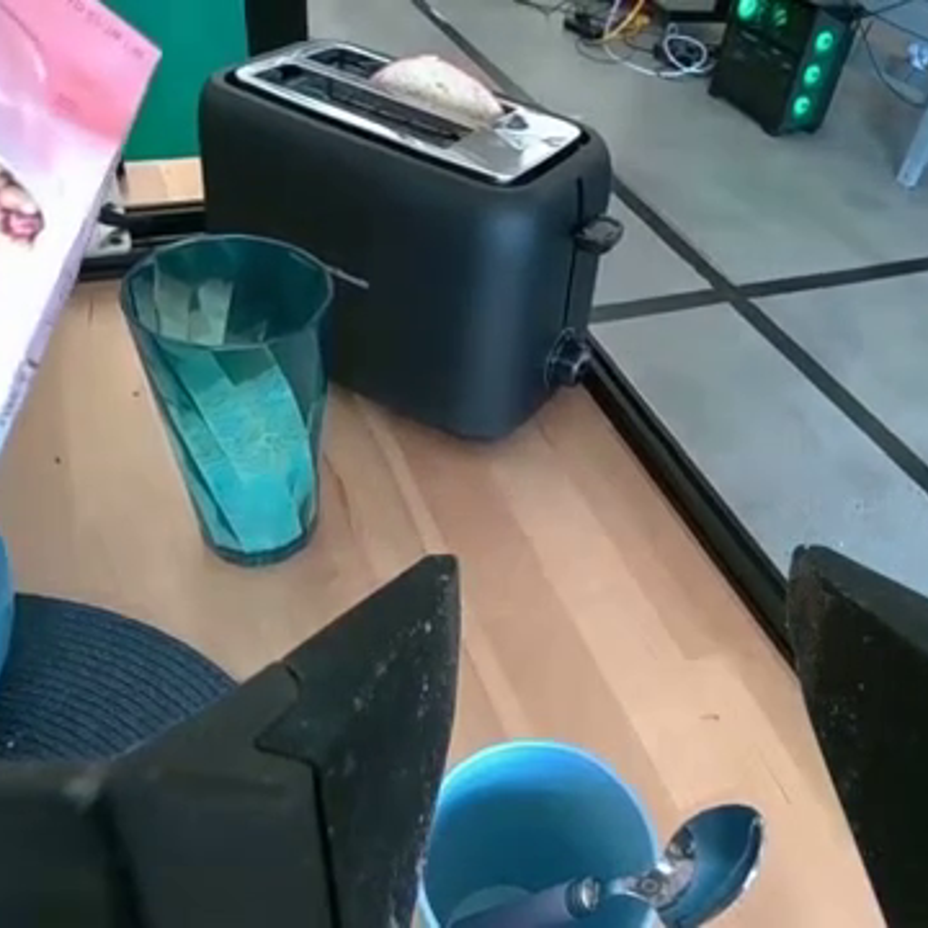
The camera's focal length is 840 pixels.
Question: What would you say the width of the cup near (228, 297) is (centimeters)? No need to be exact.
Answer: 7 centimeters

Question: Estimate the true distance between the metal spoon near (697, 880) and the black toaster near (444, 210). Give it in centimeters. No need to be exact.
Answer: 33 centimeters

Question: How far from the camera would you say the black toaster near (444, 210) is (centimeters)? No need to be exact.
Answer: 43 centimeters

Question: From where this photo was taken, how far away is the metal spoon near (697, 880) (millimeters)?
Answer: 233 millimeters

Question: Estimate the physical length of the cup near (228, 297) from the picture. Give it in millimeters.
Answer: 161 millimeters

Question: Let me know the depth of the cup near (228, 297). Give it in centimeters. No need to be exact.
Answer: 41 centimeters

